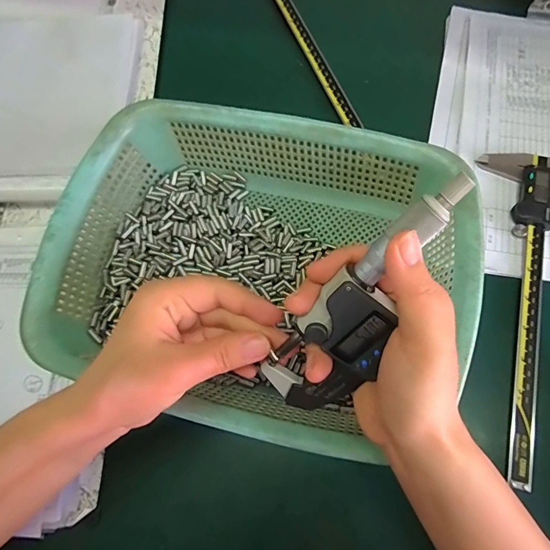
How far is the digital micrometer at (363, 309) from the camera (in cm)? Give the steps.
Edges: (472, 182), (288, 405)
True size ≈ 15.0 cm
Size in pixels = √((472 − 288)² + (405 − 182)²) = 289 px
Focal length ≈ 400 px
Distance from the camera = focal length × true size ÷ size in pixels = 400 × 15.0 ÷ 289 = 20.8 cm
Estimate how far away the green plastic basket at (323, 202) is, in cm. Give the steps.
Edges: (46, 228), (478, 330)
True size ≈ 34.2 cm
Size in pixels = √((478 − 46)² + (330 − 228)²) = 444 px
Distance from the camera = focal length × true size ÷ size in pixels = 400 × 34.2 ÷ 444 = 30.8 cm
